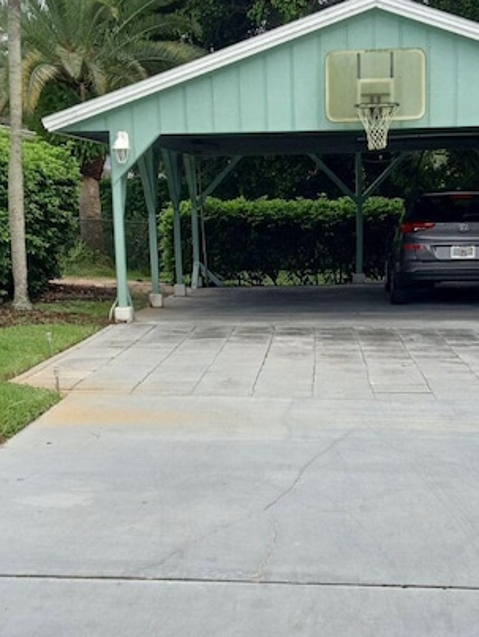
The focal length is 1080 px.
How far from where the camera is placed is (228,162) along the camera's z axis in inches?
870

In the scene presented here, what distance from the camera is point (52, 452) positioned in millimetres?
6933

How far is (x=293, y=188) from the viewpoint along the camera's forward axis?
24.8 m

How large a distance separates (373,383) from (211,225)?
13.2 meters

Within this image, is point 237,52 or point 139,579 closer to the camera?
point 139,579

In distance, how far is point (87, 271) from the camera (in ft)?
84.9

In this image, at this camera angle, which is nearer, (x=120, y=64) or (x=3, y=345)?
(x=3, y=345)

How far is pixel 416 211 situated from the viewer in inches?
618

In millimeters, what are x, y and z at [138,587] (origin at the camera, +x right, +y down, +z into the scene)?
(-427, 1131, 4505)

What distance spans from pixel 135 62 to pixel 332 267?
21.2 ft

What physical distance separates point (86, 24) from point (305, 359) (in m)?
15.5

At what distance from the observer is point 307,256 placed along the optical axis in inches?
893

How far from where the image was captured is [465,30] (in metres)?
13.3

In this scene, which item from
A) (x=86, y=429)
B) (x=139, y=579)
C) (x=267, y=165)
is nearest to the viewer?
(x=139, y=579)

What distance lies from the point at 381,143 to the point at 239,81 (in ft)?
7.28

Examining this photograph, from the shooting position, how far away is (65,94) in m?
26.7

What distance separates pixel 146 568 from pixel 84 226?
22.8m

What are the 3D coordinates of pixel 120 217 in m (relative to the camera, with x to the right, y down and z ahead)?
(-1.51, -1.28, 14.23)

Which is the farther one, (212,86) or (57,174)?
(57,174)

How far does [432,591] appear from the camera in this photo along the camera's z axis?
4.41 metres

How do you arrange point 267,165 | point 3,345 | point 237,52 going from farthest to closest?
1. point 267,165
2. point 237,52
3. point 3,345

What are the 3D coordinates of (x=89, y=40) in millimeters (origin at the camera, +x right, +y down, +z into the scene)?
(-3227, -5989, 24470)

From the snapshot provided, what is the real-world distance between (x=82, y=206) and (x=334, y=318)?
13591mm
